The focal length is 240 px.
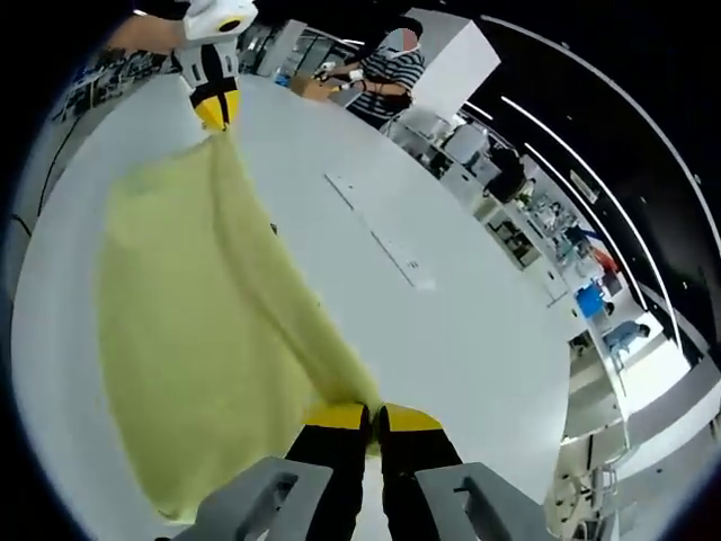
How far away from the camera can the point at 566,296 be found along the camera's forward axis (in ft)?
4.974

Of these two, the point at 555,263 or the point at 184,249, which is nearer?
the point at 184,249

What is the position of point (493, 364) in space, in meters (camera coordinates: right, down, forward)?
(0.195, 0.114, 0.327)

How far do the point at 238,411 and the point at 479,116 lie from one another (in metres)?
6.091

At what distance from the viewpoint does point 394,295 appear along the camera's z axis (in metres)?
0.304

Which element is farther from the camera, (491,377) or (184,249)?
(491,377)

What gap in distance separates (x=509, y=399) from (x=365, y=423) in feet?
1.044

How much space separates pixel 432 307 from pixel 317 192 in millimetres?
259

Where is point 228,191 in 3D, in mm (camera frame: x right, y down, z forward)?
(-130, -93, 178)

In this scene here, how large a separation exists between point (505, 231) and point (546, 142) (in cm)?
273.4

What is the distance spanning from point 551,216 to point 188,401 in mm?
5999

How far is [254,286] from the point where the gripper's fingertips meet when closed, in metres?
0.112

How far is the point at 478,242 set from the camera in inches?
24.58

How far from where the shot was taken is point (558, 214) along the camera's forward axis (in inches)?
155.70

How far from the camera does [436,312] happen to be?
1.073 feet

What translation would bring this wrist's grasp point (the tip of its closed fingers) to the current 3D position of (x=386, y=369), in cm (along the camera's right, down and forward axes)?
(0.6, 2.3, 10.5)

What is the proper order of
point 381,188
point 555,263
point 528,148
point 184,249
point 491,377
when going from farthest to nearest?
point 528,148 > point 555,263 > point 381,188 > point 491,377 > point 184,249

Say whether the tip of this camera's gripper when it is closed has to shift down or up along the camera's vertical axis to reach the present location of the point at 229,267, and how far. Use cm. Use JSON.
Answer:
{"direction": "up", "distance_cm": 7.4}

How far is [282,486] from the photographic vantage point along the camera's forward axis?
0.047 meters

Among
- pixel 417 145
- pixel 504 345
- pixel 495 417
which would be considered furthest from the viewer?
pixel 417 145

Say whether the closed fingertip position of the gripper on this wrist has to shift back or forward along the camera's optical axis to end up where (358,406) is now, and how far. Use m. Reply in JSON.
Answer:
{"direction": "back", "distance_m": 0.024}

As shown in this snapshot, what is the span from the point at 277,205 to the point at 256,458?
0.974ft

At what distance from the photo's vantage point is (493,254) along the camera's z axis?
25.78 inches

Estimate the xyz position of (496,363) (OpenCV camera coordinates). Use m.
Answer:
(0.201, 0.114, 0.331)

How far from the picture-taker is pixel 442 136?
2166mm

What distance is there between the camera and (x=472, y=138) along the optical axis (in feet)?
5.977

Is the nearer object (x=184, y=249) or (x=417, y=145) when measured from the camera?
(x=184, y=249)
